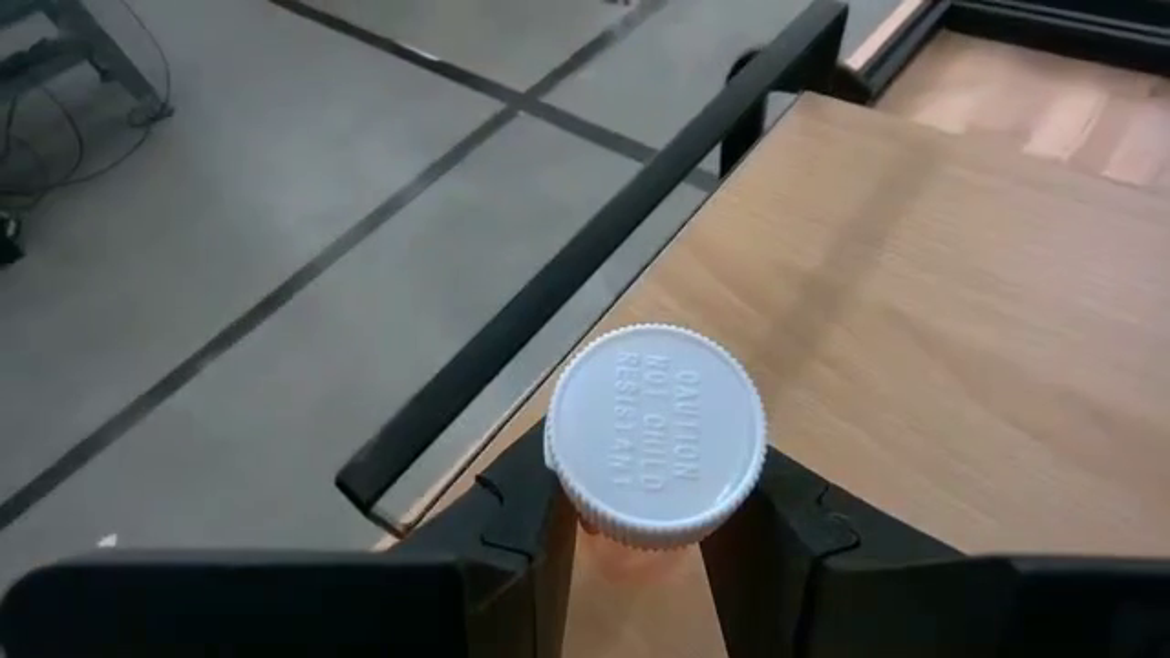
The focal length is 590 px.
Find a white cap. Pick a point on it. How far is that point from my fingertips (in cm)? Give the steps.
Where the fingertips would meet: pixel (643, 437), depth ~ 11.0 cm
White cap: pixel (653, 430), depth ~ 7.2 cm
Ahead = object depth - fingertip depth = 7.2 - 11.0 = -3.8 cm
Right of the fingertips ~ -0.2 cm
Down from the fingertips ~ -0.7 cm
Distance = sqrt(ahead**2 + right**2 + down**2) = sqrt((-3.8)**2 + (-0.2)**2 + (-0.7)**2) = 3.9 cm
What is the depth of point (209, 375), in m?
1.484
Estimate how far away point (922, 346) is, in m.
0.146
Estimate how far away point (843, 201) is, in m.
0.178
